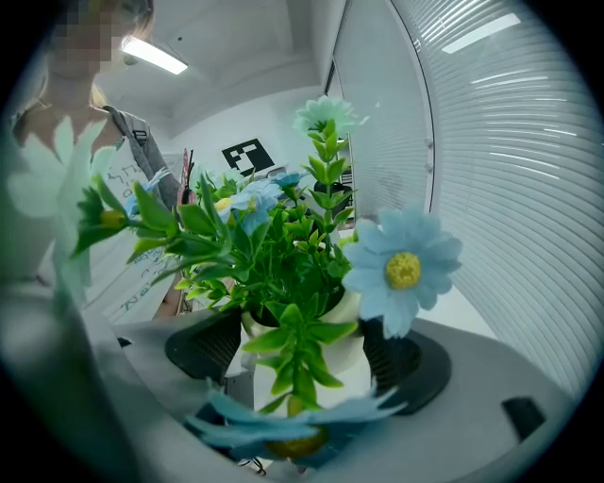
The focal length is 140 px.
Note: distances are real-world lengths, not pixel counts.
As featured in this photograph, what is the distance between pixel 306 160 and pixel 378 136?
166.0cm

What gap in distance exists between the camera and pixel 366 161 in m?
1.040

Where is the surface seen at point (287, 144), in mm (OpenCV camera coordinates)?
(-249, -1591, 2108)

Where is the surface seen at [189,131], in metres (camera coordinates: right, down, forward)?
(-2.098, -2.025, 1.843)

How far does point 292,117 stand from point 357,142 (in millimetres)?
1519

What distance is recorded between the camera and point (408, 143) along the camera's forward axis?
0.519 m

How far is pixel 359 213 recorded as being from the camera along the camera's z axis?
1515mm

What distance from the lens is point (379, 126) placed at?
70.2 centimetres

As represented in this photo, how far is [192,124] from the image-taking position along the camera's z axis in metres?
1.795

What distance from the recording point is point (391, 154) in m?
0.687

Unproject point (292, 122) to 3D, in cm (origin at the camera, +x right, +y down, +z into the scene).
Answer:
(-16.8, -193.8, 194.3)

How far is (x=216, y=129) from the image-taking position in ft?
6.141

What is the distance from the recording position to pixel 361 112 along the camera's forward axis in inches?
32.91

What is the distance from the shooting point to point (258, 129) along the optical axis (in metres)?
1.972

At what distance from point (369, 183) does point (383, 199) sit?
0.837ft
